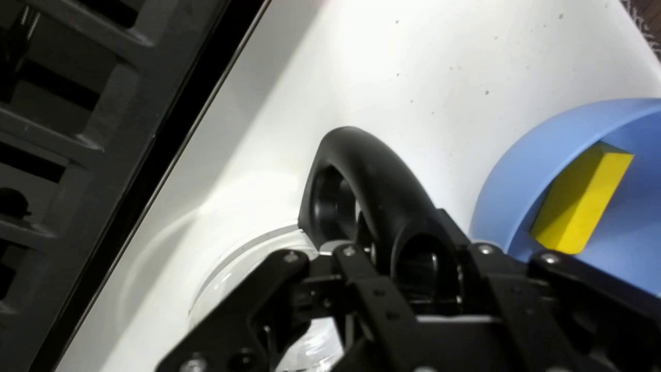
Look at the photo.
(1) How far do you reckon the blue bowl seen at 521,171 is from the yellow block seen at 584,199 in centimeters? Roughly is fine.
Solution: Roughly 8 centimetres
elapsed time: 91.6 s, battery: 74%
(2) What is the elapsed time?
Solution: The elapsed time is 91.6 s.
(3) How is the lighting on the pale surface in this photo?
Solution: The pale surface is brightly lit, with some glare and soft shadows.
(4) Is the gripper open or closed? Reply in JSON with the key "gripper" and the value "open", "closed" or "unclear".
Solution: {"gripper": "unclear"}
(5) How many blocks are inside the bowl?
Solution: One block
